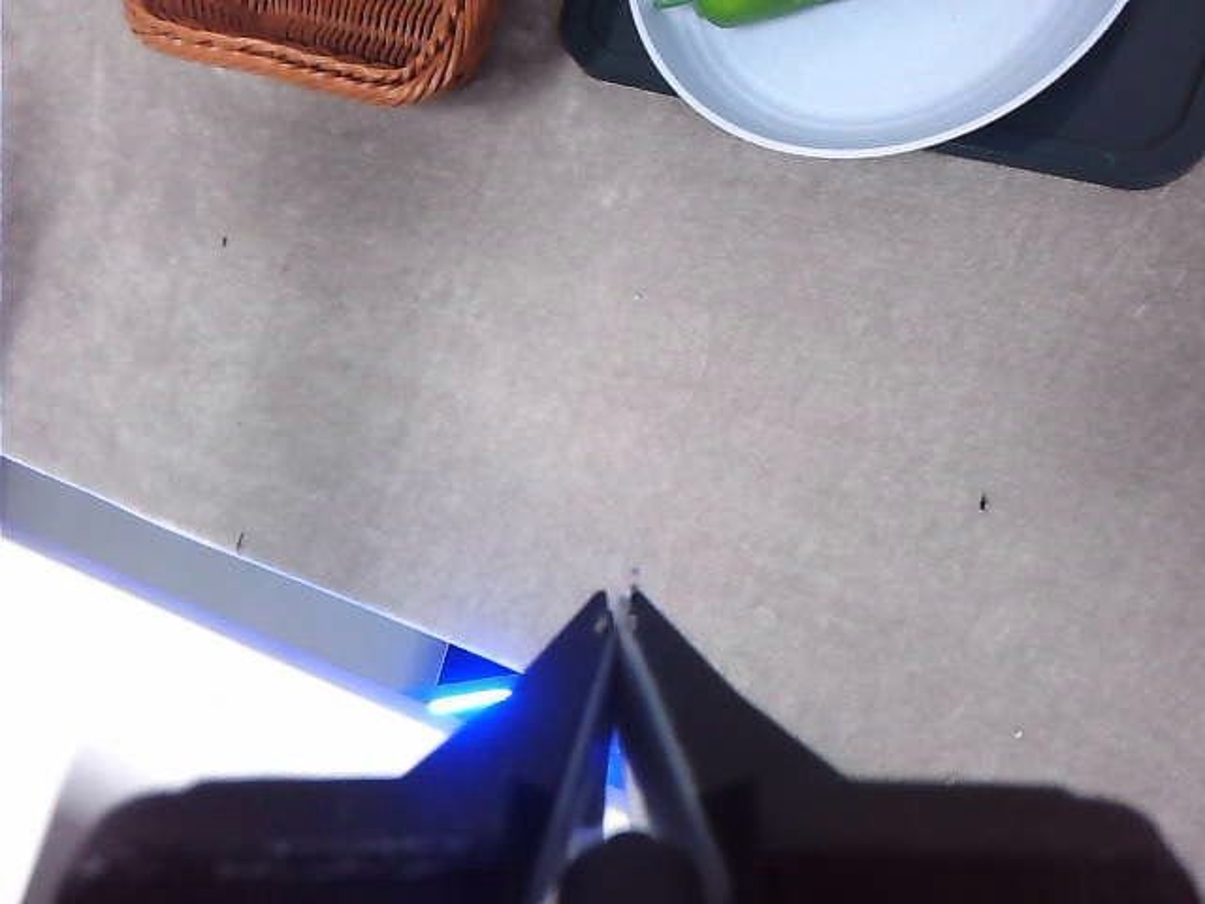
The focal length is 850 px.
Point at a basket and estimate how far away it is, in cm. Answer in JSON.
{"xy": [379, 36], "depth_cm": 41.6}
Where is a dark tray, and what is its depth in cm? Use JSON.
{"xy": [1119, 123], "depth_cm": 31.7}
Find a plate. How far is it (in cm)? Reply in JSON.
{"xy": [842, 76], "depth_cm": 34.7}
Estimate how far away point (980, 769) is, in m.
0.320
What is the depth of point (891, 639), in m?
0.333
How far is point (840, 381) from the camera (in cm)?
34.6
